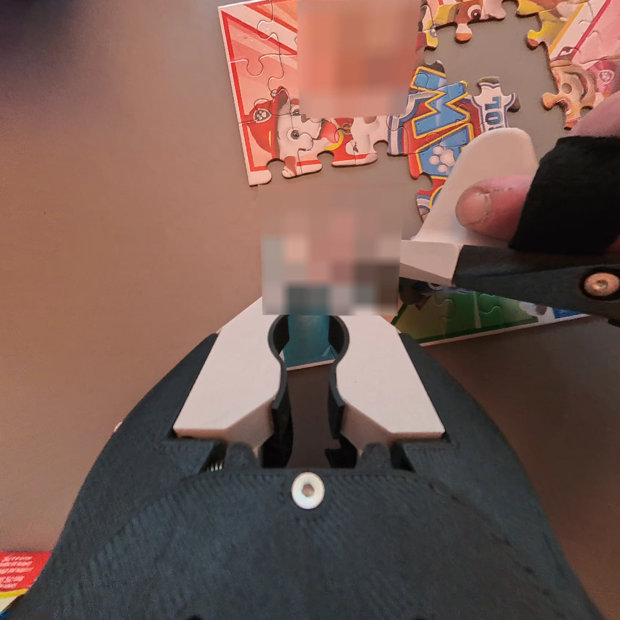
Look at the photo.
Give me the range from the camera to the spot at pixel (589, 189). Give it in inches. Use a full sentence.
The camera sees the spot at pixel (589, 189) at a depth of 2.6 inches.
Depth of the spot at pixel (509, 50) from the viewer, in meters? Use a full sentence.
The spot at pixel (509, 50) sits 0.164 meters from the camera.
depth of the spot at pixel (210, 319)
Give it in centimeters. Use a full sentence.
From the viewpoint of this photo, the spot at pixel (210, 319) is 15.4 centimeters away.
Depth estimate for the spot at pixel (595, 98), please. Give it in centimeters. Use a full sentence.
Measured from the camera, the spot at pixel (595, 98) is 16.2 centimeters away.
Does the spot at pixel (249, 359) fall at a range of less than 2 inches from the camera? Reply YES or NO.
NO
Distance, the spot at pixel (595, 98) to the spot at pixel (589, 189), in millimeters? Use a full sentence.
The straight-line distance between the spot at pixel (595, 98) and the spot at pixel (589, 189) is 175 millimeters.
